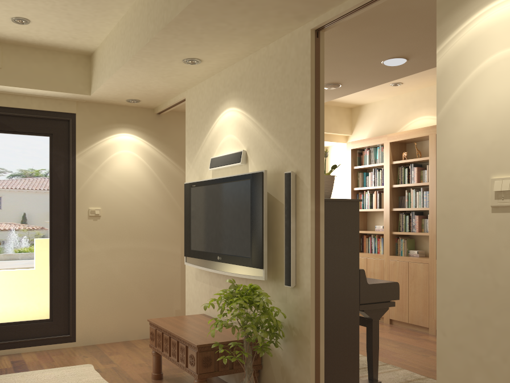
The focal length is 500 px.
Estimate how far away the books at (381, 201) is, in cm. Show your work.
Opposite edges: (380, 191), (380, 208)
Actual span ≈ 22.7 cm
Span in pixels = 208 - 191 = 17 px
Depth = focal length × actual span / span in pixels = 500 × 22.7 / 17 = 667.6 cm
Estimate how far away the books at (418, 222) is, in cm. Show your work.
Opposite edges: (421, 212), (419, 232)
Actual span ≈ 24.9 cm
Span in pixels = √((421 - 419)² + (232 - 212)²) = 20 px
Depth = focal length × actual span / span in pixels = 500 × 24.9 / 20 = 622.5 cm
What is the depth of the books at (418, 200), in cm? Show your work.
Opposite edges: (418, 191), (417, 207)
Actual span ≈ 20.4 cm
Span in pixels = √((418 - 417)² + (207 - 191)²) = 16 px
Depth = focal length × actual span / span in pixels = 500 × 20.4 / 16 = 637.5 cm
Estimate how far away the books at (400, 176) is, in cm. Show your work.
Opposite edges: (400, 166), (399, 184)
Actual span ≈ 22.5 cm
Span in pixels = √((400 - 399)² + (184 - 166)²) = 18 px
Depth = focal length × actual span / span in pixels = 500 × 22.5 / 18 = 625.0 cm
